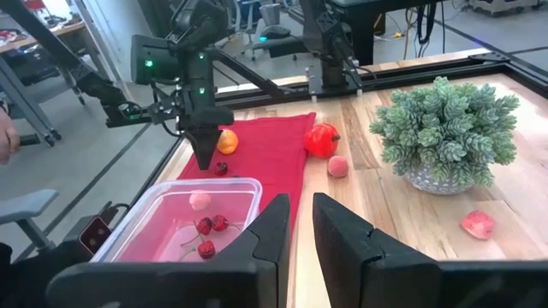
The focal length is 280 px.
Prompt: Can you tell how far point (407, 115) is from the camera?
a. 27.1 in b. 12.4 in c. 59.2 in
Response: b

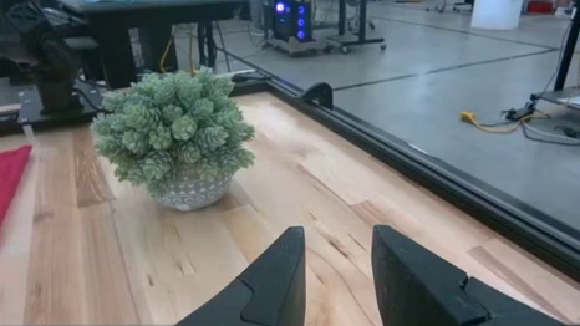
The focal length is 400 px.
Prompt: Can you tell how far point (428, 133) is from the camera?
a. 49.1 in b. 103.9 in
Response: b

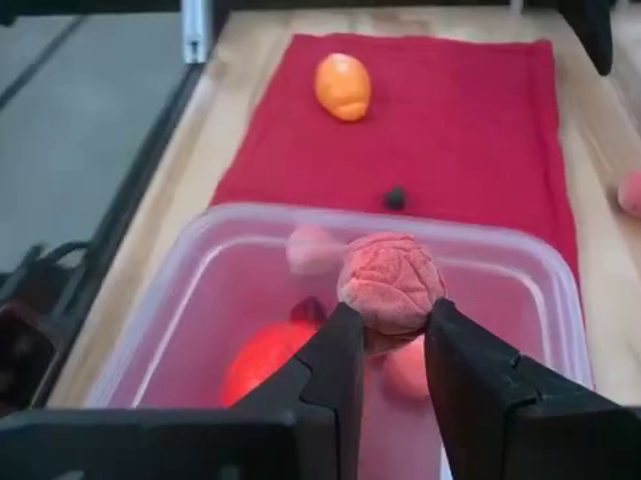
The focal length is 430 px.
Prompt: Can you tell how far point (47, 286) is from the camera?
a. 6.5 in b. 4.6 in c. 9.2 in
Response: c

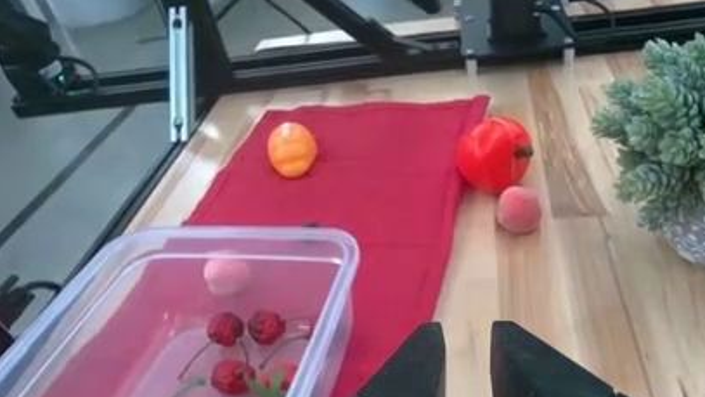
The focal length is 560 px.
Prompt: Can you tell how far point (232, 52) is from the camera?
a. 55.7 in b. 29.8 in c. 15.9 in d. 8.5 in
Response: b

